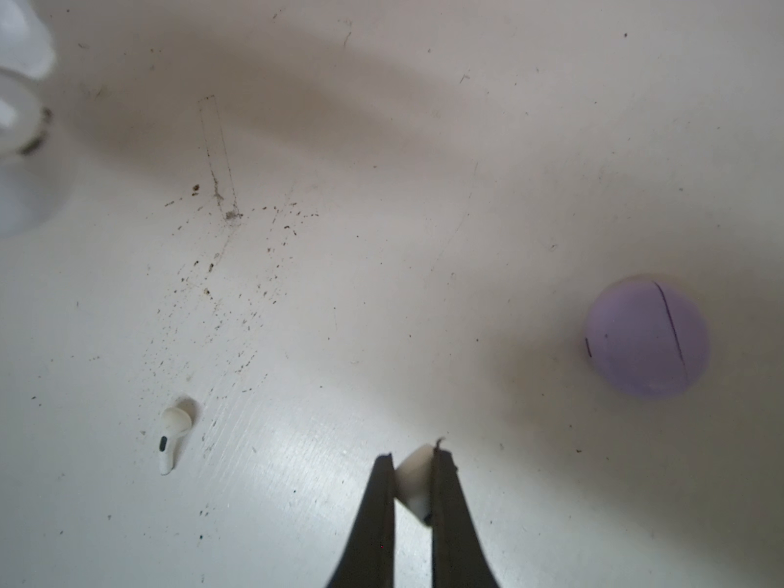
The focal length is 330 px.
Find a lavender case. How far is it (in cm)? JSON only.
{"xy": [647, 336], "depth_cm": 14.4}
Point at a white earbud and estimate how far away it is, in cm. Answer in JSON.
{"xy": [415, 481], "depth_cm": 8.9}
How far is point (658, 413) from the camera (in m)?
0.157
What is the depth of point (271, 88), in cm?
21.4
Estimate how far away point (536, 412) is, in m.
0.163
